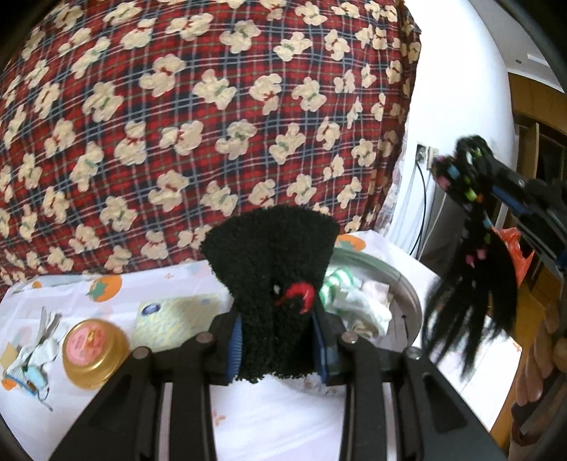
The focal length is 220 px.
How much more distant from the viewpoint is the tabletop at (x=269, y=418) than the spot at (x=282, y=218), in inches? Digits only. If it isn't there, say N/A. 2.4
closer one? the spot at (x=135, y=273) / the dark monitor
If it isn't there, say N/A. N/A
